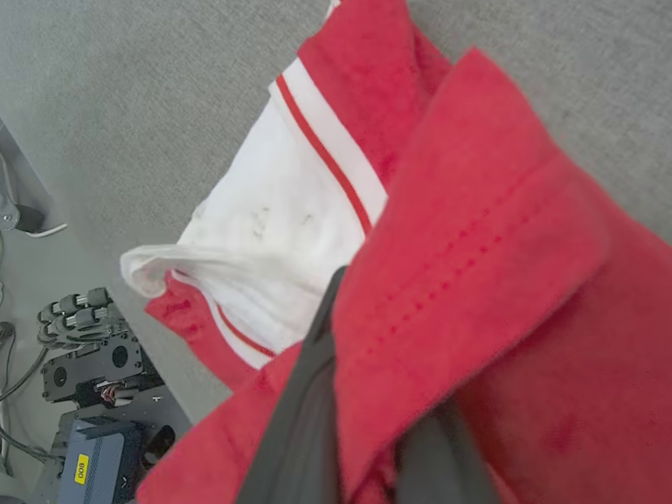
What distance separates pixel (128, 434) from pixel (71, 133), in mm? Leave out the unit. 341
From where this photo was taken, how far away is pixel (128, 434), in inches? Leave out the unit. 18.7
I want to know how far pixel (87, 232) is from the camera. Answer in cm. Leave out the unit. 26.9
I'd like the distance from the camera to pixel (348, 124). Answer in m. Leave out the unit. 0.149
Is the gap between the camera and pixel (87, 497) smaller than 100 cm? Yes
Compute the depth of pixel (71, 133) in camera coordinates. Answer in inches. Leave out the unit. 11.3
